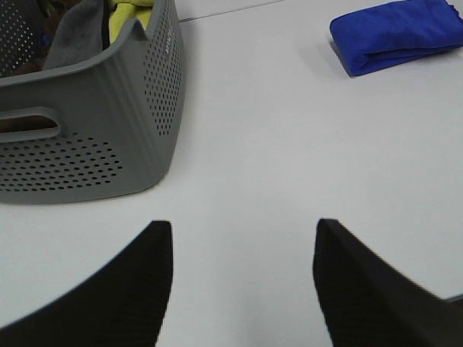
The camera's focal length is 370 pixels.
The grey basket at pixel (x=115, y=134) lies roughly 27.9 cm from the fingertips.
